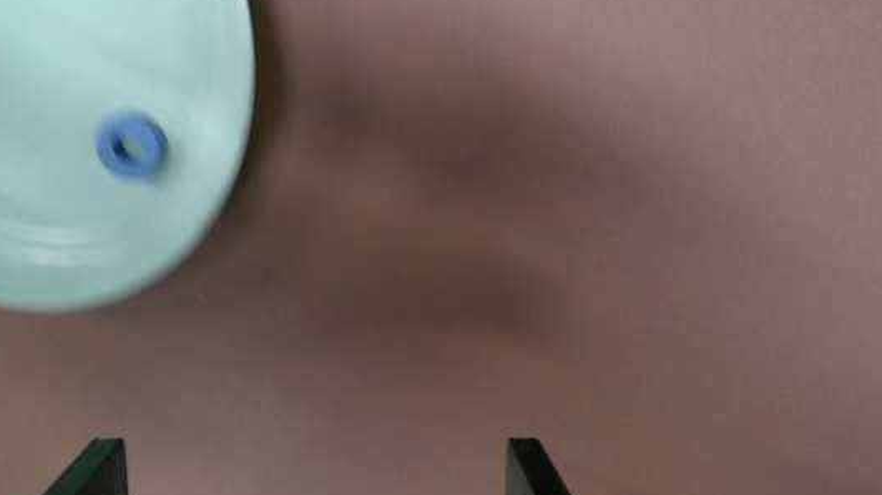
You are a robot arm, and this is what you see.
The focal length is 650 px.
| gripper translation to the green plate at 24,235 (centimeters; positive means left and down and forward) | [12, -4, 9] |
